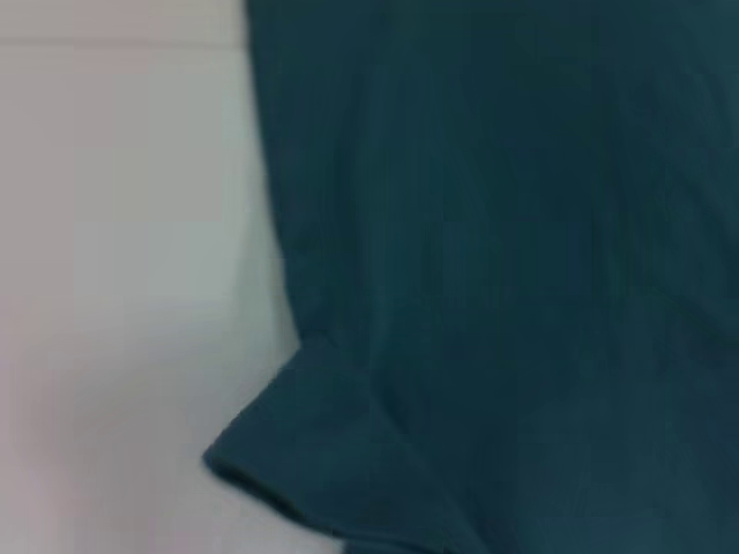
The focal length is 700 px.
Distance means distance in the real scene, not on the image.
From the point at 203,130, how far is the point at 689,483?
0.269 metres

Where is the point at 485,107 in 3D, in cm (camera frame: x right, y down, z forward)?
(6.3, -8.9, 36.2)

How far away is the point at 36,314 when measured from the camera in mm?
281

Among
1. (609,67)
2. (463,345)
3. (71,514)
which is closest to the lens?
(71,514)

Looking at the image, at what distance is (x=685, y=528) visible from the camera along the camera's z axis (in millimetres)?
306

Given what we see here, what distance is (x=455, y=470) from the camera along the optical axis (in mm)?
292

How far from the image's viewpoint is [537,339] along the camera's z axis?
0.322 metres

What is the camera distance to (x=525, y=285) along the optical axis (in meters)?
0.331

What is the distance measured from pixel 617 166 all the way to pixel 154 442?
263 millimetres

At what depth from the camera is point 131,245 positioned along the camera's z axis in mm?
299

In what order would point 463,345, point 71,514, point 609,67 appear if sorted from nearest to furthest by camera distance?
point 71,514 < point 463,345 < point 609,67

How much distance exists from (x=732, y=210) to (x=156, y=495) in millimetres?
316

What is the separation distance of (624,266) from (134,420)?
9.30 inches

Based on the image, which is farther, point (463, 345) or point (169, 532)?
point (463, 345)

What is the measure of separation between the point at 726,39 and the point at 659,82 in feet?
0.211

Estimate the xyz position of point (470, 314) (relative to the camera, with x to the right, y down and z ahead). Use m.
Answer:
(0.049, 0.015, 0.319)

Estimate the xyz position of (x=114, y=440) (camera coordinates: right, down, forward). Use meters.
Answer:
(-0.094, 0.061, 0.271)

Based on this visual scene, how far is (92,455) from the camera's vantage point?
267mm

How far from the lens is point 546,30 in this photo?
15.38 inches

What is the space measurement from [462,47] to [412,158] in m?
0.078

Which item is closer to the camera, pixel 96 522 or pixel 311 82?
pixel 96 522

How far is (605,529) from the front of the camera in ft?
0.975
